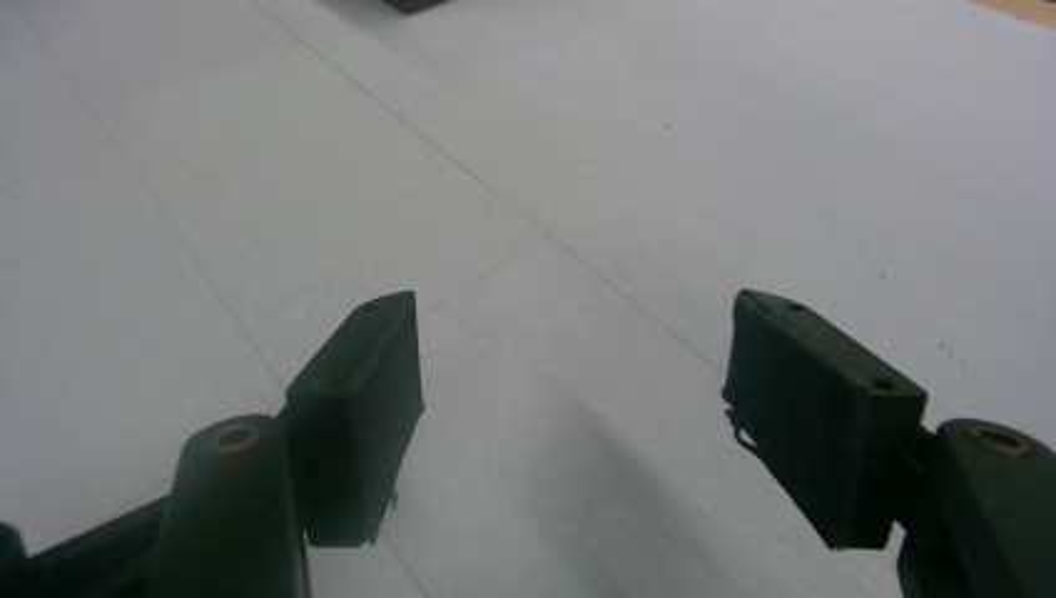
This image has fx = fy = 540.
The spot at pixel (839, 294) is 0.000 m above the work surface.
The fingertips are 0.038 m off the work surface.
